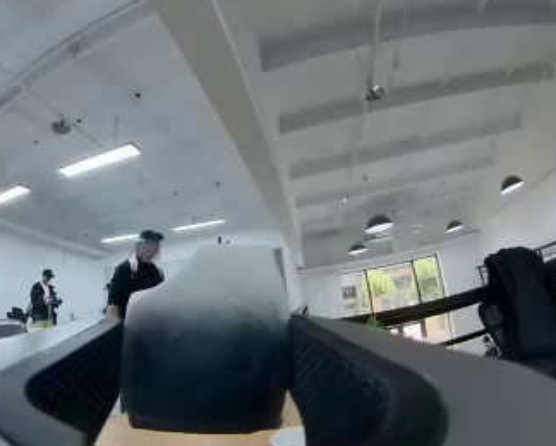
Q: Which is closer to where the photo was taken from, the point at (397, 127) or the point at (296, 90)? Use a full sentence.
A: Of the point at (397, 127) and the point at (296, 90), the lower depth value goes to the point at (296, 90).
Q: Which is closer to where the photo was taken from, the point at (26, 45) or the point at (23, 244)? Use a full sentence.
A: Of the point at (26, 45) and the point at (23, 244), the lower depth value goes to the point at (26, 45).
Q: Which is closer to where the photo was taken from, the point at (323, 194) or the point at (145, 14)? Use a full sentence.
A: Of the point at (323, 194) and the point at (145, 14), the lower depth value goes to the point at (145, 14).
